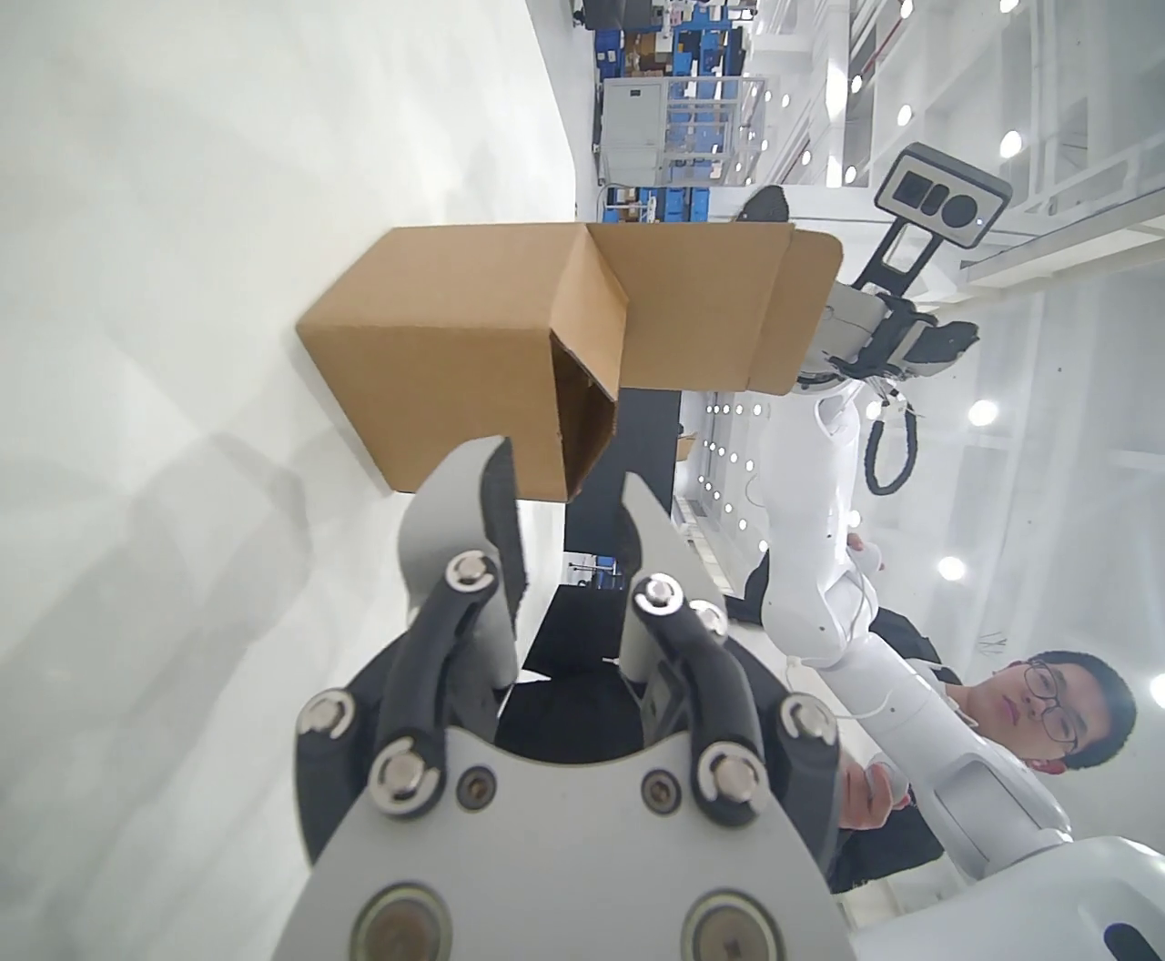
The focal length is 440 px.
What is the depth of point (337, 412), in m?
0.15
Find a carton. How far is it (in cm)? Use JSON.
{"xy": [450, 335], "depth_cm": 12.6}
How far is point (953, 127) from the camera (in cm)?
369.5
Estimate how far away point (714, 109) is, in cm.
506.6
